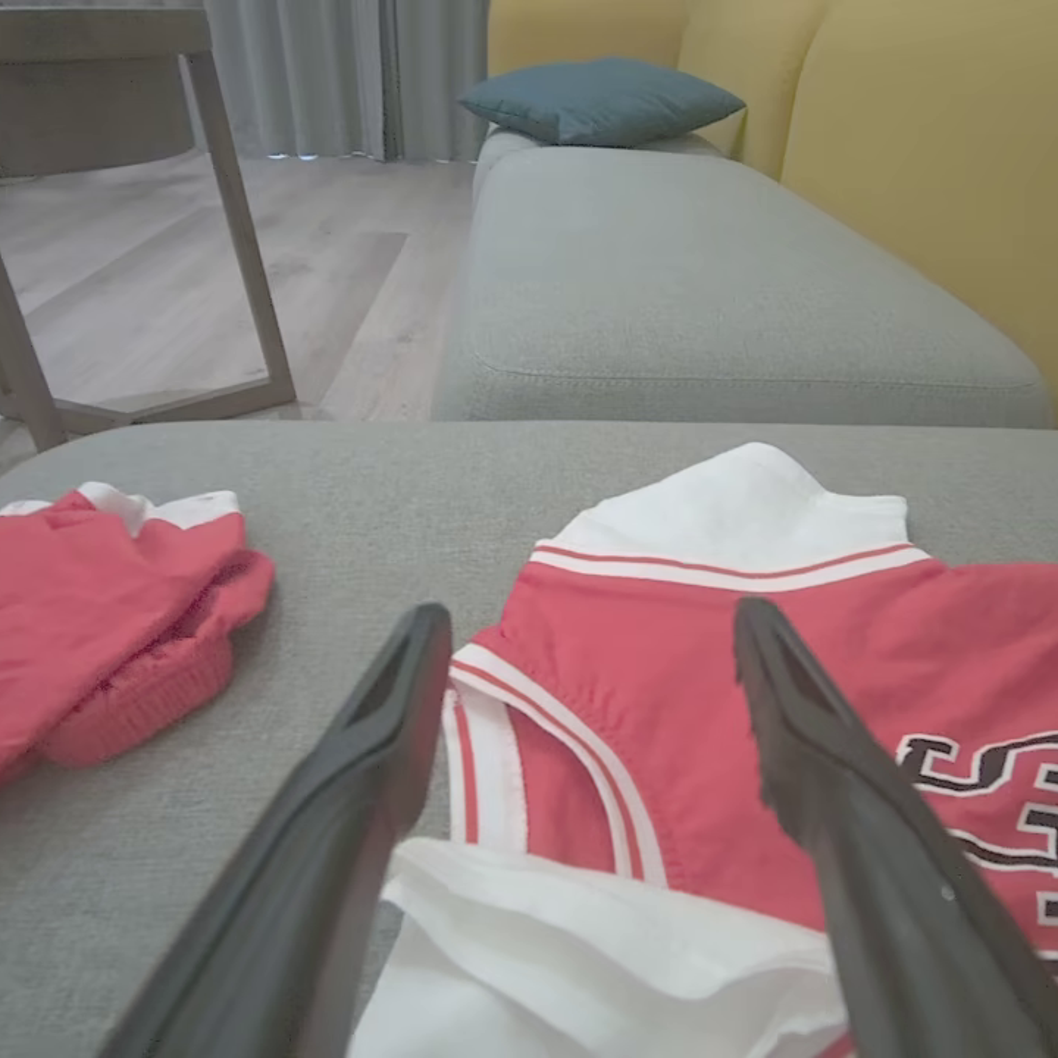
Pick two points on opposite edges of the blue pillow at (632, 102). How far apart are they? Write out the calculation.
Real span ≈ 64.3 cm
Edges: (460, 102), (742, 102)
Apparent span = 742 − 460 = 282 px
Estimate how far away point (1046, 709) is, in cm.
23.6
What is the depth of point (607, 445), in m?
0.406
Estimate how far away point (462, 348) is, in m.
0.641
